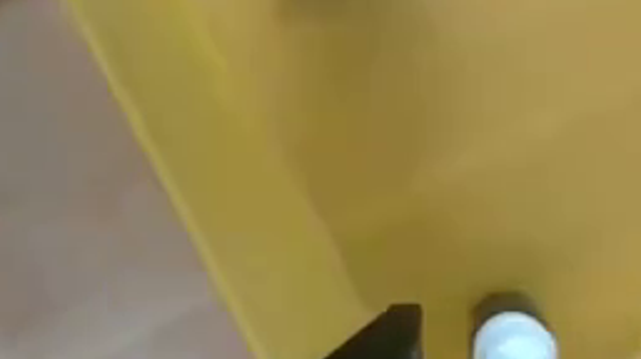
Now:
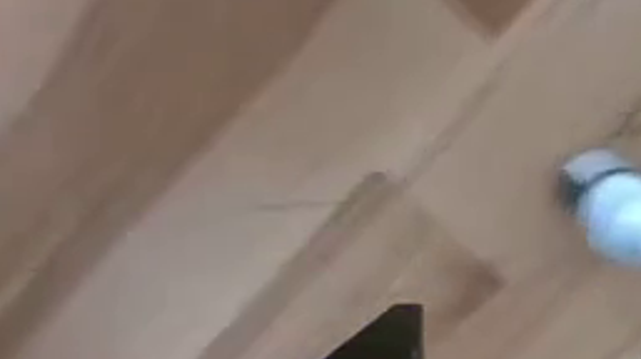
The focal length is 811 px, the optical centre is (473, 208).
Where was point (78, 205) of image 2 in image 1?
out of view
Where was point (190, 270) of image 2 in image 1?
out of view
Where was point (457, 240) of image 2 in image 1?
out of view
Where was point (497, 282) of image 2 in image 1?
out of view
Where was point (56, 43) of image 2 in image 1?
out of view
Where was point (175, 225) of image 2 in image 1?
out of view
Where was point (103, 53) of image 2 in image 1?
out of view
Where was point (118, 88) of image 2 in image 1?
out of view
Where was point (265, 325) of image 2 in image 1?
out of view
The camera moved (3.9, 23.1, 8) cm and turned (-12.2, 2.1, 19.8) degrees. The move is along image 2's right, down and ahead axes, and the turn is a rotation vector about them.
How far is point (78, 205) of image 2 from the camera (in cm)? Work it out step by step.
In image 1: out of view, so can't triangulate
Depth by eye ≈ 18.0 cm
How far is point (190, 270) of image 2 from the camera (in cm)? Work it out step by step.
In image 1: out of view, so can't triangulate
Depth by eye ≈ 18.7 cm
